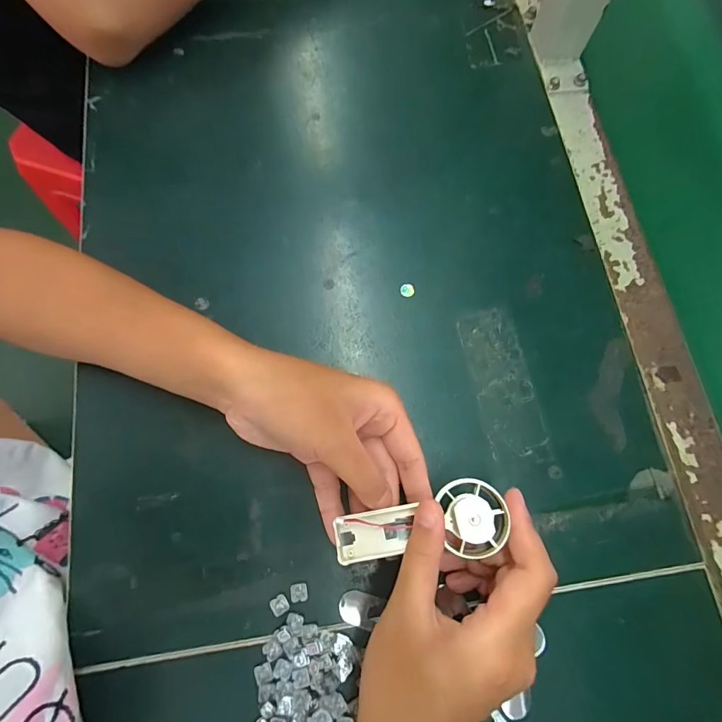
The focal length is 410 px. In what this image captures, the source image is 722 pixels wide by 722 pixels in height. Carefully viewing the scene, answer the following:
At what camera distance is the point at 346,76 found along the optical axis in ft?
1.222

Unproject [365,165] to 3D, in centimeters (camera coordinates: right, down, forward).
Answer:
(0.4, -16.6, 34.4)

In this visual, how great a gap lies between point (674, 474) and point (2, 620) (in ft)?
1.365

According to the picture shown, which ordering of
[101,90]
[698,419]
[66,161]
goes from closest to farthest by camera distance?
[698,419] → [101,90] → [66,161]

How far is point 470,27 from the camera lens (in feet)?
1.238

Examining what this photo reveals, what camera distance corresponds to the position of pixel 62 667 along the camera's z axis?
0.221 meters

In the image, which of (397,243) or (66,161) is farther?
(66,161)

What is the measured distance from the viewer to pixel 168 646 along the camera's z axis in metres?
0.245

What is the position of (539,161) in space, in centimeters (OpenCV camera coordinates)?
(15.0, -16.9, 34.3)

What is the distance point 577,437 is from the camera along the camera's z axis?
0.281 meters

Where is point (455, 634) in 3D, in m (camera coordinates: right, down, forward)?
(0.043, 0.123, 0.183)

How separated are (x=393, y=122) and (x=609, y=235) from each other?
202 mm

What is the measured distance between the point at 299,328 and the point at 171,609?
7.76 inches

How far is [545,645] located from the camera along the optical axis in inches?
9.69

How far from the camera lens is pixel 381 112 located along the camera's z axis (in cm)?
35.4

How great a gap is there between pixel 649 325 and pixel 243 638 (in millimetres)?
353

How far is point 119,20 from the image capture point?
0.319 m

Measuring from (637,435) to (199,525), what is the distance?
0.302m

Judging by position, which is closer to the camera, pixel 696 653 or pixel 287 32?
pixel 696 653

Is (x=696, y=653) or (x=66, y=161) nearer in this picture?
(x=696, y=653)

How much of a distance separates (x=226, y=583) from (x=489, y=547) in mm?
162

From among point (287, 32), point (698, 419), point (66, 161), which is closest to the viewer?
point (698, 419)

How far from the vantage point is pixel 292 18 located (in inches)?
15.58
